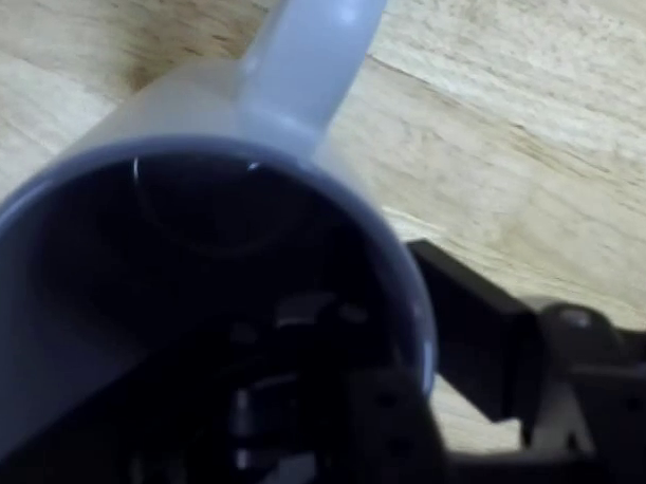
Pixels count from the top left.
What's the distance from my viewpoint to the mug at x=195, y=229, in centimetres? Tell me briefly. Relative to the camera, the mug at x=195, y=229 sits at a depth of 24.9 centimetres.
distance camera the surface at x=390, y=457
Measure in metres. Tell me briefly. In camera coordinates, the surface at x=390, y=457 has a depth of 0.090 metres.
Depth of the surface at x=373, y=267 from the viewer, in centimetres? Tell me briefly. In this image, the depth of the surface at x=373, y=267 is roughly 14.7 centimetres.
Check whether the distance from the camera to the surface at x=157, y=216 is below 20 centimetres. no
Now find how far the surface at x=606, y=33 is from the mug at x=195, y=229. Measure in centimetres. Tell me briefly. Between the mug at x=195, y=229 and the surface at x=606, y=33, the distance is 17.5 centimetres.
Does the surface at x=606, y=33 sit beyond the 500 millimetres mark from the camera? no
